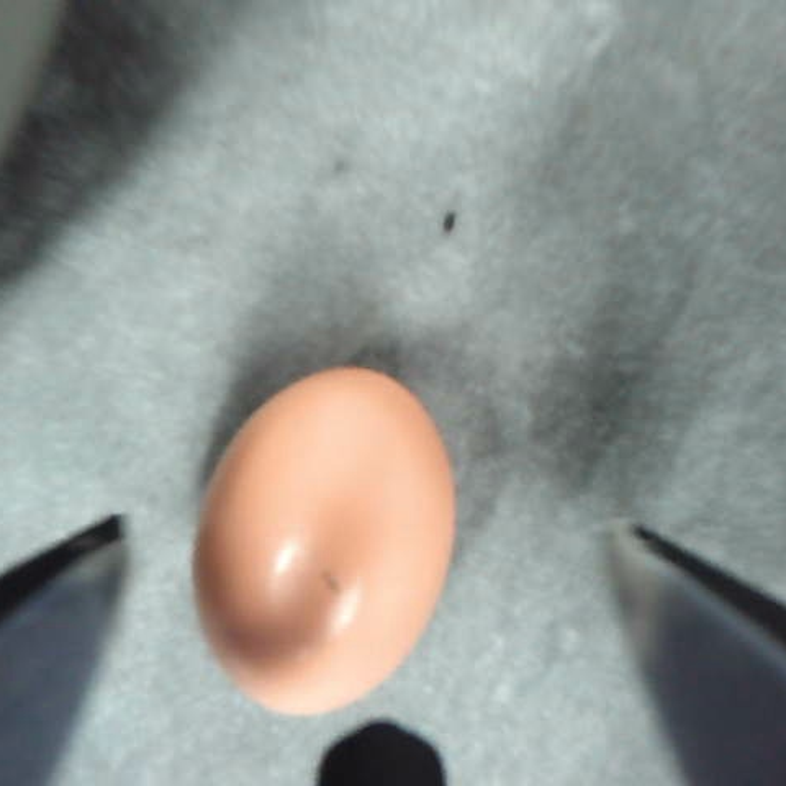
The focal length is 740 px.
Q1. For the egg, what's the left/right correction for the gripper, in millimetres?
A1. 7 mm left.

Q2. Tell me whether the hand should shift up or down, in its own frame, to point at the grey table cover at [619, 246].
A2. Up.

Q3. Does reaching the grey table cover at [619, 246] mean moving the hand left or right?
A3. Right.

